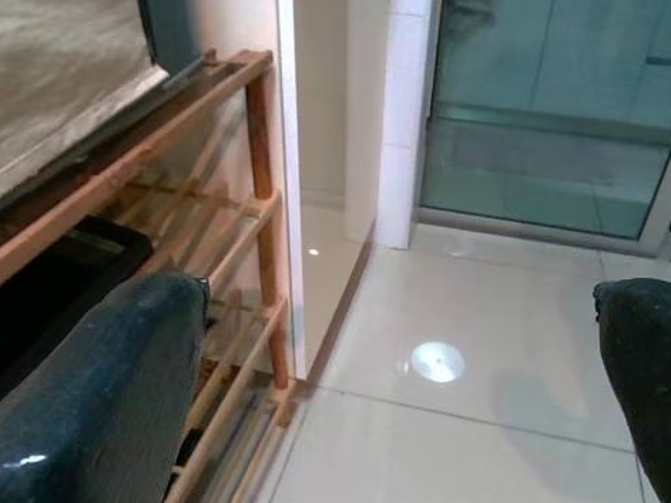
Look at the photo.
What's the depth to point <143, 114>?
In camera coordinates, point <143, 114> has a depth of 46.5 centimetres.

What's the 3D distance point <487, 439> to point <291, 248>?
A string stretched from point <487, 439> to point <291, 248> would measure 46.8 centimetres.

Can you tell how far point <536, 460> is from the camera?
From where the picture was taken, point <536, 460> is about 92.1 centimetres away.

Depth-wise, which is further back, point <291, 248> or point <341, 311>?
Comparing how far point <291, 248> and point <341, 311> are from the camera, the farther is point <341, 311>.

